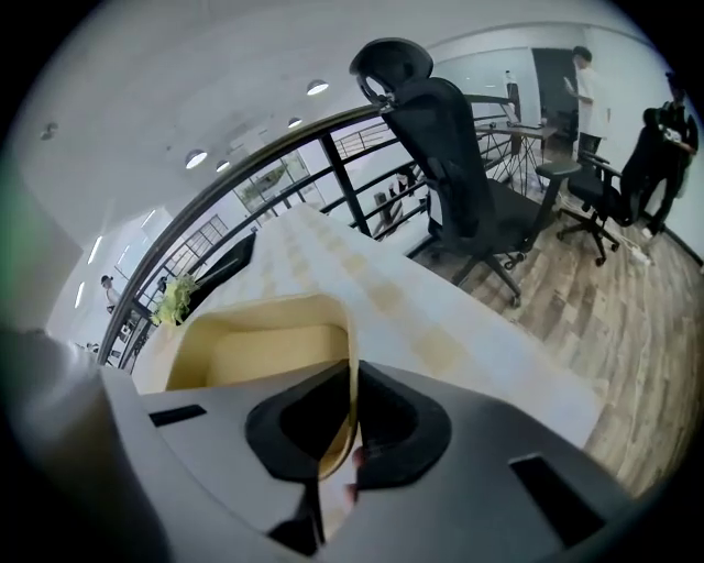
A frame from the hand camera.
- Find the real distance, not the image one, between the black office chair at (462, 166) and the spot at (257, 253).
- 62.9cm.
